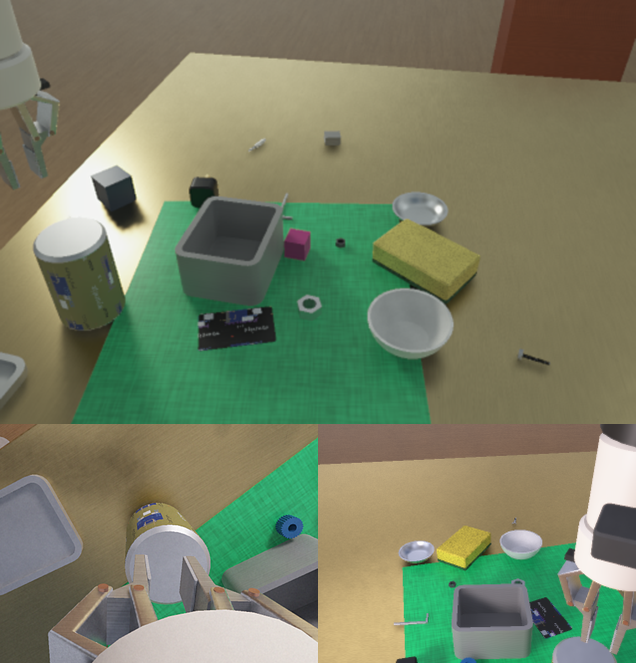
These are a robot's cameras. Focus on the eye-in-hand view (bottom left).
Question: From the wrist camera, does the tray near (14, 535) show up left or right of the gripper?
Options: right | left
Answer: left

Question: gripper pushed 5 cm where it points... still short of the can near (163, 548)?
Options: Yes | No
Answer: Yes

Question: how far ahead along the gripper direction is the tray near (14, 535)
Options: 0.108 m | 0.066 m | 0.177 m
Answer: 0.177 m

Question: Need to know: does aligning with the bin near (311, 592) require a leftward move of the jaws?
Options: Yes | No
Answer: No

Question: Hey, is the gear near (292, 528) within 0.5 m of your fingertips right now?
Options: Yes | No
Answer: Yes

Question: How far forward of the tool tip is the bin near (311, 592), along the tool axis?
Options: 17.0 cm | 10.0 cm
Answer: 17.0 cm

